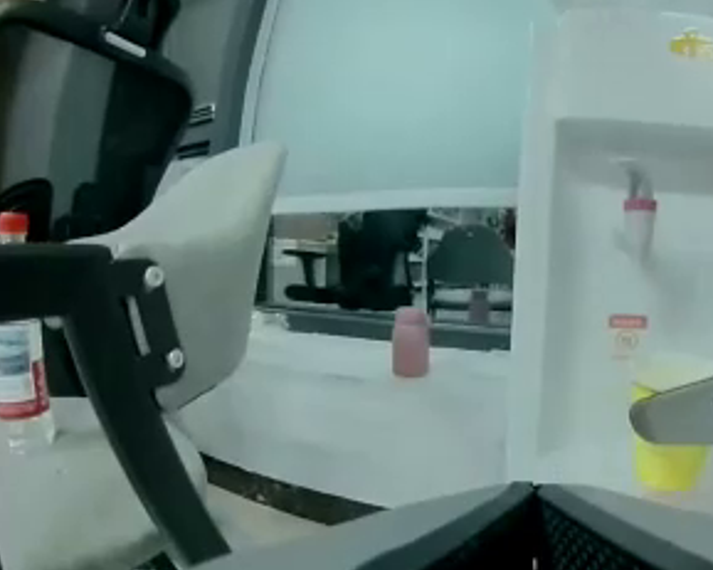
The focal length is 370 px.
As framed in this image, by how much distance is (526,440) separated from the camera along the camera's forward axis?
0.280 m

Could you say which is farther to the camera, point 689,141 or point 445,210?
point 445,210

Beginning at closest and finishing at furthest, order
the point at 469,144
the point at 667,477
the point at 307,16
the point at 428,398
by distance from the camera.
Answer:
the point at 667,477 → the point at 428,398 → the point at 469,144 → the point at 307,16

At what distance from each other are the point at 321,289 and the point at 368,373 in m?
0.501

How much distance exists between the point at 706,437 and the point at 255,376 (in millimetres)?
904

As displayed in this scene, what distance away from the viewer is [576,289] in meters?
0.273

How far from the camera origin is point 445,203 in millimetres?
1013

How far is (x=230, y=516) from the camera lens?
905mm

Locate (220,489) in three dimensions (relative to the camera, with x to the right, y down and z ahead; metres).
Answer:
(-0.408, 0.540, 1.017)

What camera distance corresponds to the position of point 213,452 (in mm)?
1024

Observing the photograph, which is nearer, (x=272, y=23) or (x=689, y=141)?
(x=689, y=141)

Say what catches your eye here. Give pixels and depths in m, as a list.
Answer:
- cup (669,470): 0.165 m
- dispenser (684,173): 0.218 m

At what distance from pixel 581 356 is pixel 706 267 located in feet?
0.458

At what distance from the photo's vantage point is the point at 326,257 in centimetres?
127.9

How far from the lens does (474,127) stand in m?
0.949

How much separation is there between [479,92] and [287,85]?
2.172 ft

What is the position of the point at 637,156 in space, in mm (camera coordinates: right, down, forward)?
(218, -114, 237)

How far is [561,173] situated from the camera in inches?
10.18
